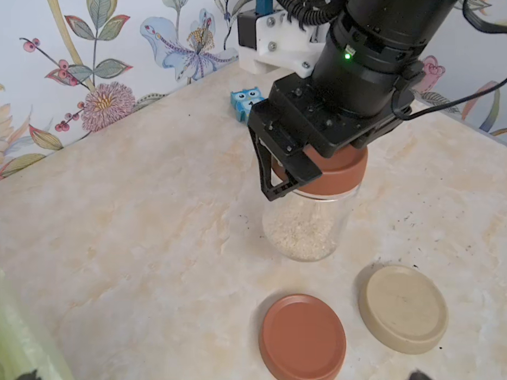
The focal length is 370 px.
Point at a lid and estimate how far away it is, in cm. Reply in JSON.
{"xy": [303, 334], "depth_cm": 35.4}
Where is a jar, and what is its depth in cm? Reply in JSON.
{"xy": [314, 216], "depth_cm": 33.0}
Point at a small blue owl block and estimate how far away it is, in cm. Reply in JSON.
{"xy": [238, 96], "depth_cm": 59.6}
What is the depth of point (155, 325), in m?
0.379
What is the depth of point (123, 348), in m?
0.366
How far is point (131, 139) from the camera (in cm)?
55.8
